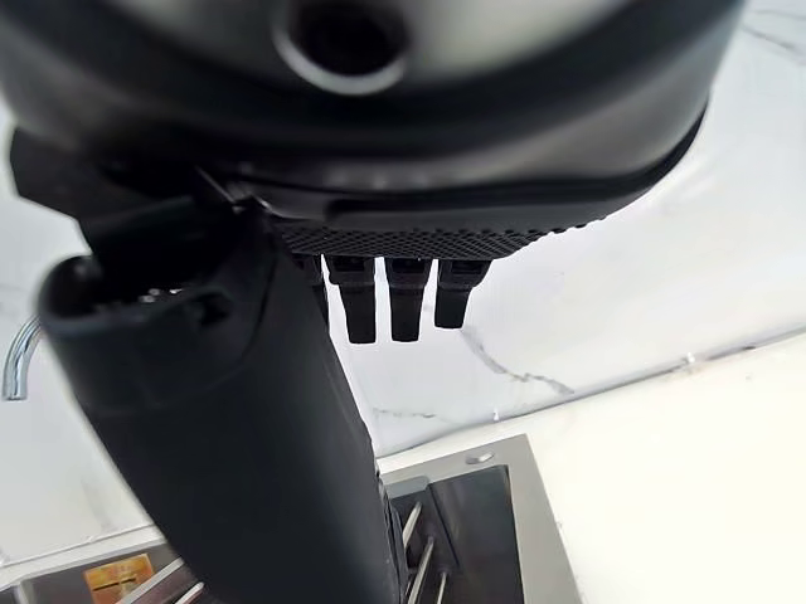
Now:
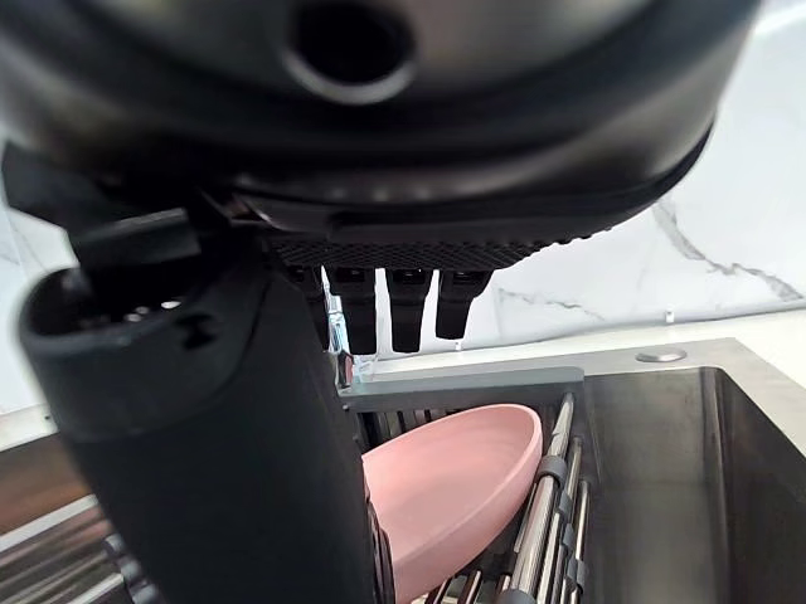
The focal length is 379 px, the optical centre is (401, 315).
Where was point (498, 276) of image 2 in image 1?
[370, 397]
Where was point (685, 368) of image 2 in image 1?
[490, 466]
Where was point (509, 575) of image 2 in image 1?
out of view
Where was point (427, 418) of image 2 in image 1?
hidden
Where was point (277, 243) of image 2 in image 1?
on the gripper
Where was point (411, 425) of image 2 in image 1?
hidden
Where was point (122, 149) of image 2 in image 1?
on the gripper
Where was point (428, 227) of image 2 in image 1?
on the gripper
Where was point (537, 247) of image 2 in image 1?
on the gripper
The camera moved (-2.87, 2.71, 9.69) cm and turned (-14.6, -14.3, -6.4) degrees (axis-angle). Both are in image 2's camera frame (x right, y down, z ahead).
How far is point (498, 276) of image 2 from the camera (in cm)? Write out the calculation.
Same point in image 1: (370, 397)
Lens distortion: small
Without the rotation = (370, 397) rotated by (14.6, 14.3, 6.4) degrees = (462, 301)
Disparity in x = 462 − 498 = -36 px
Pixels from centre = 462 − 401 = 61 px
Depth = (focal length × move right − pixels from centre × move ahead) ÷ disparity = (379 × (-2.87) − 61 × 9.69) ÷ (-36) = (-1087.73 − 591.09) ÷ (-36) = -1678.82 ÷ (-36) = 46.6 cm
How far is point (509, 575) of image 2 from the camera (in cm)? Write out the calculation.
Same point in image 1: out of view, so can't triangulate
Depth by eye ≈ 13.5 cm
